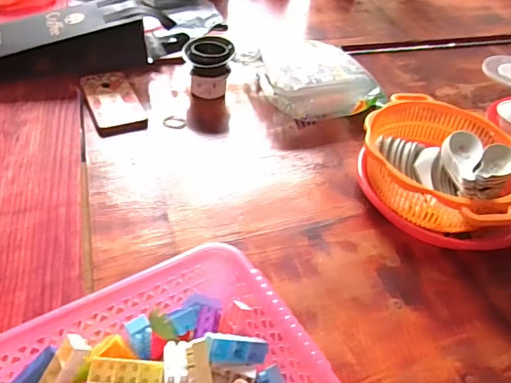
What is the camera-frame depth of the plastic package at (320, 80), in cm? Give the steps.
Edges: (258, 83), (378, 83)
Real size across the view ≈ 21.1 cm
Size in pixels = 378 - 258 = 120 px
Focal length ≈ 490 px
Distance from the camera = focal length * real size / size in pixels = 490 * 21.1 / 120 = 86.2 cm
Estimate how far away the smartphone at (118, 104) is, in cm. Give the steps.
Edges: (101, 73), (125, 132)
Real size across the view ≈ 10.3 cm
Size in pixels = sqrt((125 - 101)^2 + (132 - 73)^2) = 64 px
Distance from the camera = focal length * real size / size in pixels = 490 * 10.3 / 64 = 78.9 cm
